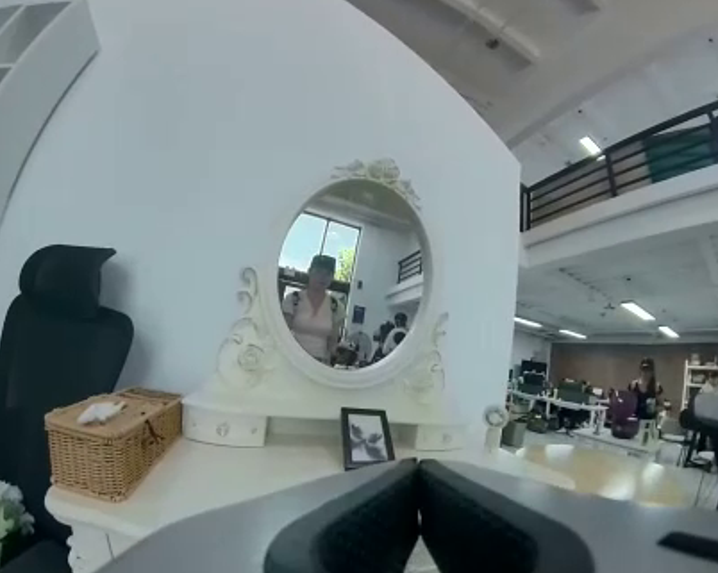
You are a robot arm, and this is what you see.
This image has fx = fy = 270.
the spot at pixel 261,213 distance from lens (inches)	29.5
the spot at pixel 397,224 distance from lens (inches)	35.9
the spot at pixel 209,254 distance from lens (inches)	27.6
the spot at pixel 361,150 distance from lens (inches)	34.4
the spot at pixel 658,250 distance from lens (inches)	73.6
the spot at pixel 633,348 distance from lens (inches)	159.0
